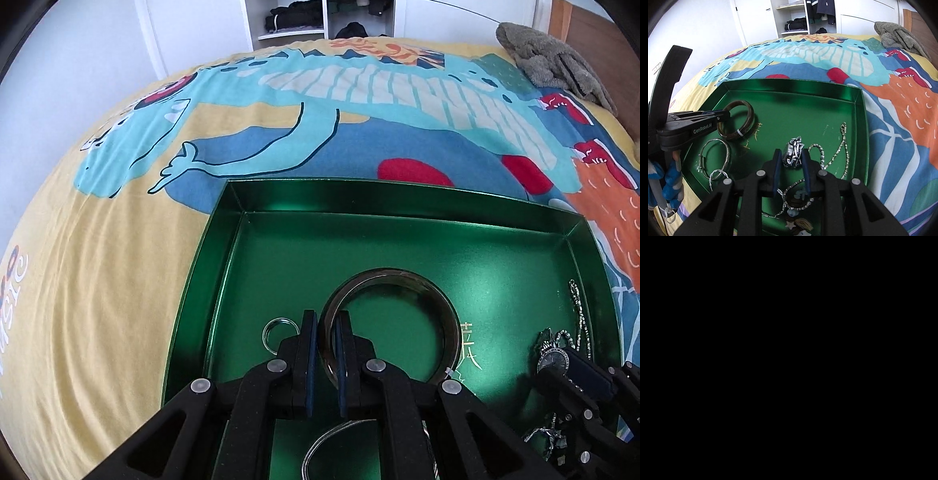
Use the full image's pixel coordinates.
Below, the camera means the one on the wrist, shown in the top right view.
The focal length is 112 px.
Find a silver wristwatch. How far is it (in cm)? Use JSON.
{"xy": [793, 150], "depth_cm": 12.5}
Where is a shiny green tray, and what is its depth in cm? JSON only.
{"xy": [856, 97], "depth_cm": 15.4}
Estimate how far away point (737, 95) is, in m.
0.227
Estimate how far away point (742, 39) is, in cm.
168.8
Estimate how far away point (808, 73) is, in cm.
22.5
